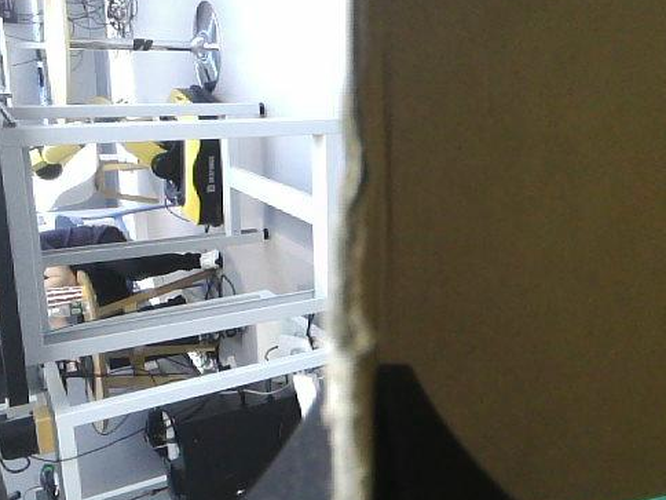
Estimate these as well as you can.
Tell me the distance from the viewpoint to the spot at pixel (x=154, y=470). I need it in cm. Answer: 253.4 cm.
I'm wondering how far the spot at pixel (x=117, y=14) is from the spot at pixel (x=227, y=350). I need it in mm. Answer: Somewhere around 2368 mm.
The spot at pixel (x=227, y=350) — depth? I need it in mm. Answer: I'd estimate 3566 mm.
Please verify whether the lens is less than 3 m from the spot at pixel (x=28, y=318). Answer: yes
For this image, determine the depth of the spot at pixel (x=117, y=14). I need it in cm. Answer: Its depth is about 444.2 cm.
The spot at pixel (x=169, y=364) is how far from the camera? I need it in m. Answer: 3.663 m, roughly.
